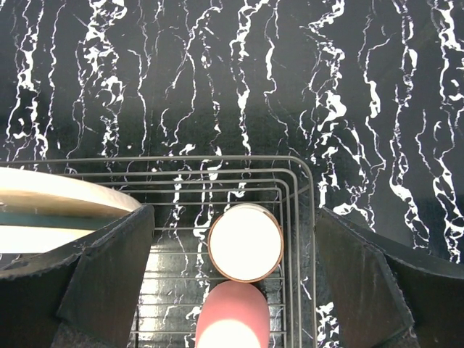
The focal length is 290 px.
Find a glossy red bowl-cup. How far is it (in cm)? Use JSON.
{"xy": [234, 315], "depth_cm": 23.7}
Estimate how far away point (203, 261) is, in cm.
36.2
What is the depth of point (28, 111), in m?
0.404
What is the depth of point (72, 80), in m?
0.408
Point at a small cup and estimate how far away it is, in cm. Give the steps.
Position in the image: (245, 238)
Edge pixels: (217, 268), (276, 219)
Span in pixels = √((276 − 217)² + (268 − 219)²) = 77 px
Actual span ≈ 6.9 cm
Distance from the camera = focal length × actual span / span in pixels = 290 × 6.9 / 77 = 26.0 cm
